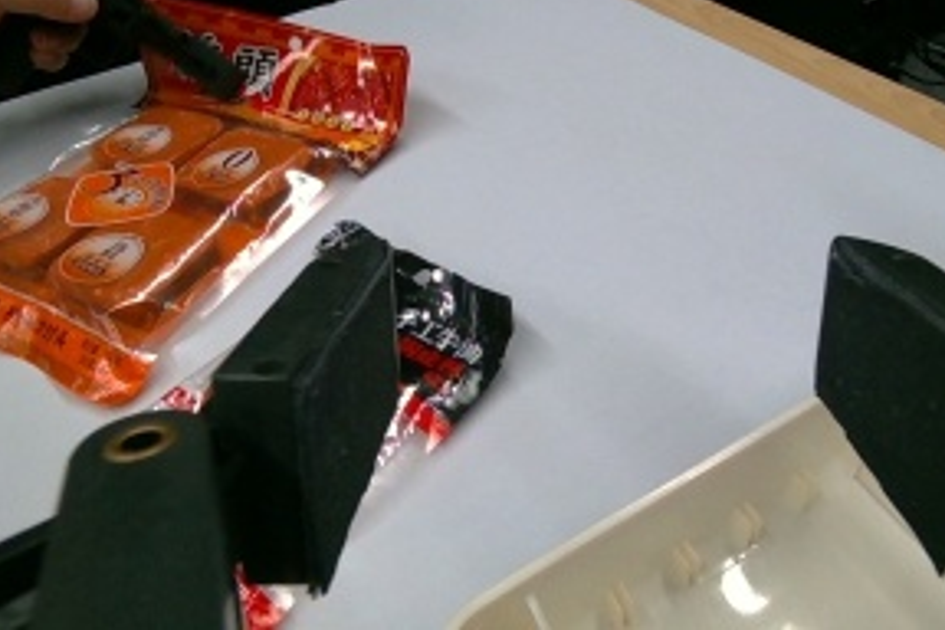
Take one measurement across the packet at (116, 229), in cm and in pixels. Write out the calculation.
Real size ≈ 23.5 cm
Opposite edges: (0, 349), (311, 29)
Apparent size = √((311 - 0)² + (349 - 29)²) = 446 px
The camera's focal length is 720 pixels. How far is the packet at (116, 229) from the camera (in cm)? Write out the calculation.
Depth = focal length · real size / apparent size = 720 · 23.5 / 446 = 37.9 cm
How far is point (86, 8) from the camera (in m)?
0.398
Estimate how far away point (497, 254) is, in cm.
35.8
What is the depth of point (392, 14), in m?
0.565
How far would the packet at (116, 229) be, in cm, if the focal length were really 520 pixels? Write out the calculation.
Depth = focal length · real size / apparent size = 520 · 23.5 / 446 = 27.4 cm
